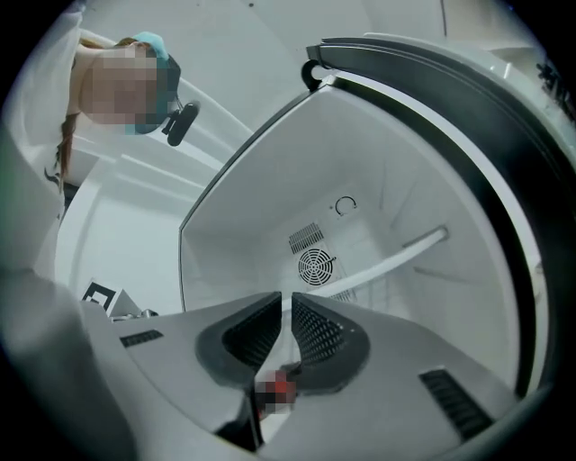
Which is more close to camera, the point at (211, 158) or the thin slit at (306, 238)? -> thin slit at (306, 238)
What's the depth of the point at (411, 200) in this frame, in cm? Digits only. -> 10.7
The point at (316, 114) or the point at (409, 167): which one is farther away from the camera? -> point at (316, 114)
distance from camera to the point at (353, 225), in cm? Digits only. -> 26.9
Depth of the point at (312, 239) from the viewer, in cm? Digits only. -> 31.3
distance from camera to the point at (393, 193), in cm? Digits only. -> 13.8
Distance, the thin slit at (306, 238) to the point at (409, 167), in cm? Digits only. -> 25.7
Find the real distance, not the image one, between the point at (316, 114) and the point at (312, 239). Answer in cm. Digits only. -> 24.3
